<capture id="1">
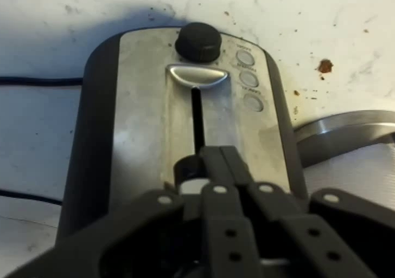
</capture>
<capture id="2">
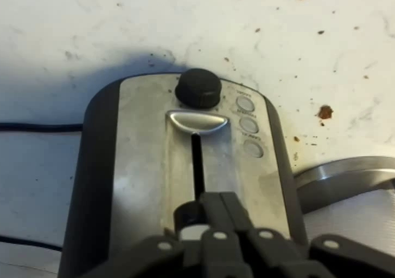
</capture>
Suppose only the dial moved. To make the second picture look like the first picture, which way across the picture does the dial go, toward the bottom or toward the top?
toward the top
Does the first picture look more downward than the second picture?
yes
